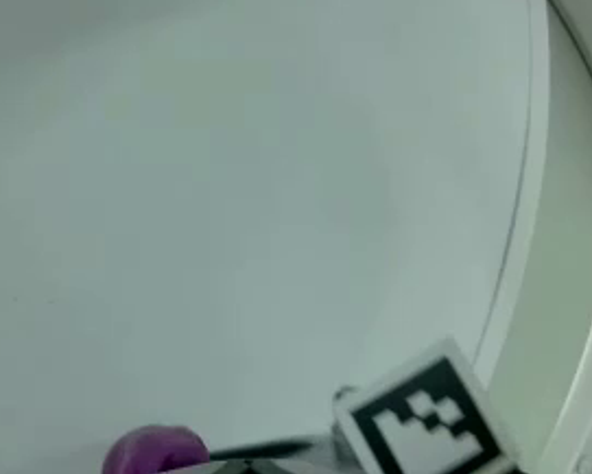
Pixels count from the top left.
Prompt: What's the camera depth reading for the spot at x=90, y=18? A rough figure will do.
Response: 25 centimeters

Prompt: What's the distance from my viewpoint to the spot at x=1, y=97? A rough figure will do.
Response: 21 centimeters

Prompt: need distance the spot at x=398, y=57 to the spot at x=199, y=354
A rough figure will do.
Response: 44 centimeters

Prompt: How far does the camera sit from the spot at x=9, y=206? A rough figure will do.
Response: 22 centimeters

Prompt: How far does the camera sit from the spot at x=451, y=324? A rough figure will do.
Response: 49 centimeters

